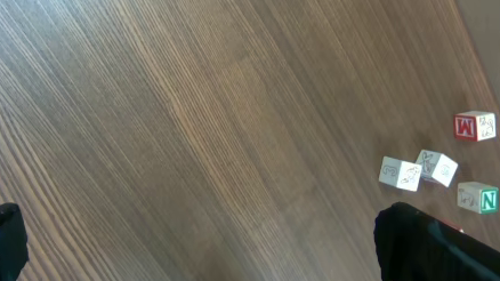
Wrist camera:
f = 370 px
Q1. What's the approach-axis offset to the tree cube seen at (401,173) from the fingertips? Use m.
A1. About 0.258 meters.

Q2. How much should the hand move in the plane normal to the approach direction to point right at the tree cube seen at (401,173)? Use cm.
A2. Right by 21.4 centimeters, then down by 18.8 centimeters.

